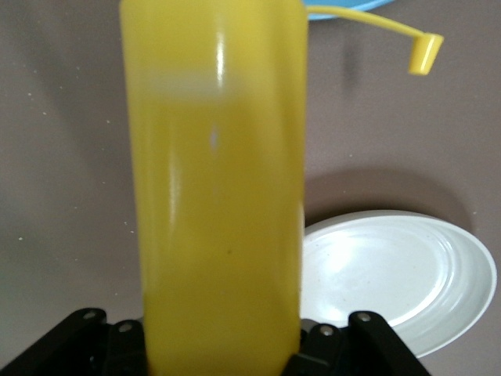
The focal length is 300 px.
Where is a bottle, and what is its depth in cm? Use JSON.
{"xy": [214, 179], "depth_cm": 7.2}
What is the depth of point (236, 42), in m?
0.07
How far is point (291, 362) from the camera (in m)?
0.09
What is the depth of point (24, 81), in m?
0.17
